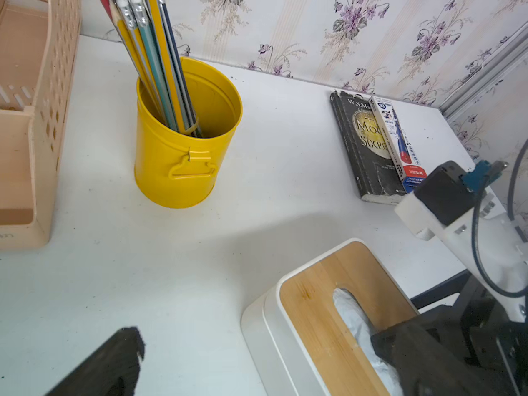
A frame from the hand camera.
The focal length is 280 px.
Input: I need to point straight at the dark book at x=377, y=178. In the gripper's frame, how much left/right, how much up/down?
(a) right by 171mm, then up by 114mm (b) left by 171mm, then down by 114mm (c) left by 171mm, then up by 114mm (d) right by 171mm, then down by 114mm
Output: (d)
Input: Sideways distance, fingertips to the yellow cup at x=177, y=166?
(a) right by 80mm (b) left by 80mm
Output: (b)
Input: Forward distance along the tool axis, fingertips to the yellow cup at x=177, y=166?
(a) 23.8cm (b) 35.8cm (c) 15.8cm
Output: (c)
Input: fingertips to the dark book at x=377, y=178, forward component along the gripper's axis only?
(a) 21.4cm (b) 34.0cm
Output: (b)
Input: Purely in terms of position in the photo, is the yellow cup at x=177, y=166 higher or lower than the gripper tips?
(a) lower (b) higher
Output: (b)
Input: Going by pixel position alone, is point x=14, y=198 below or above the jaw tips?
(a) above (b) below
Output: (a)
